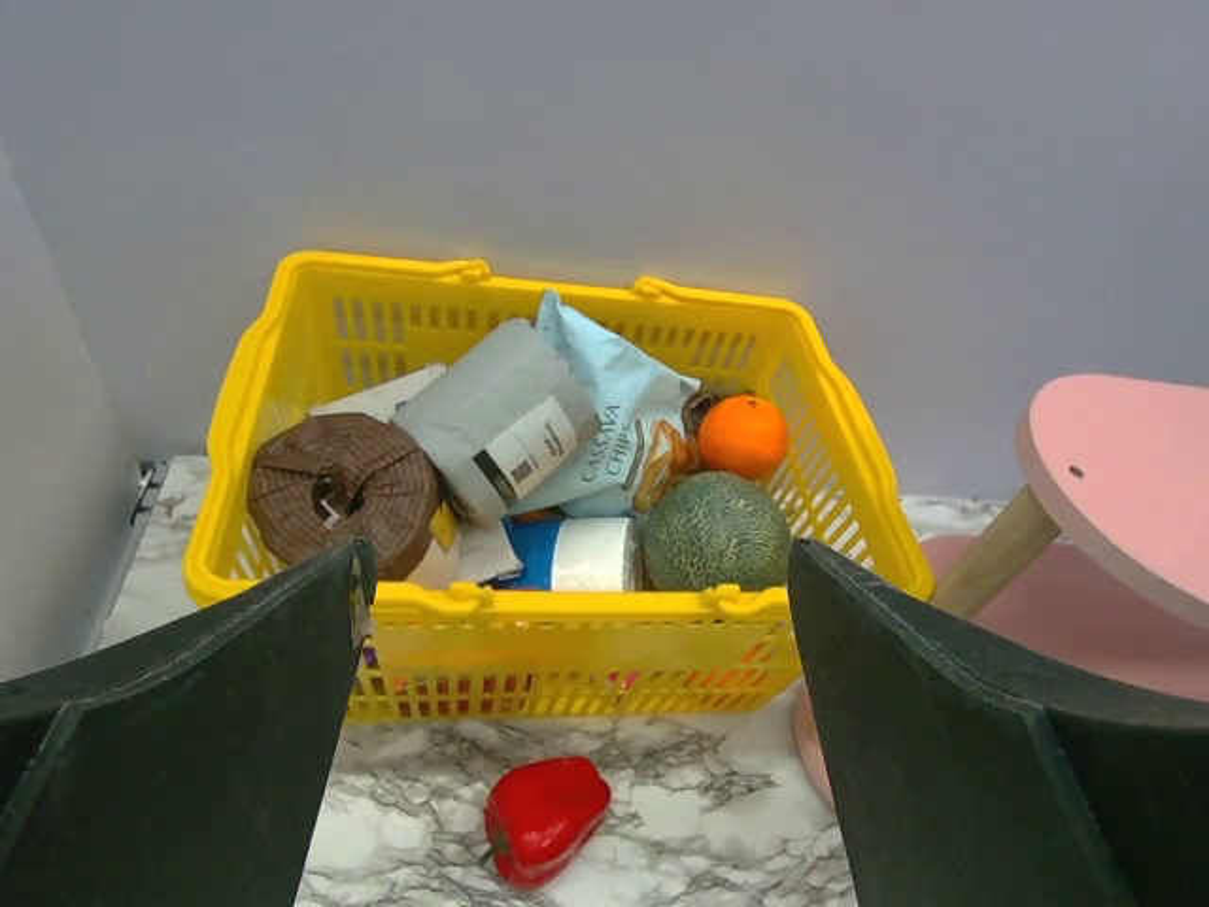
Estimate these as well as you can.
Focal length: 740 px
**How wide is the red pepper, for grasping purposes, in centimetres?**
9.4

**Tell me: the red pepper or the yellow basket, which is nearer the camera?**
red pepper

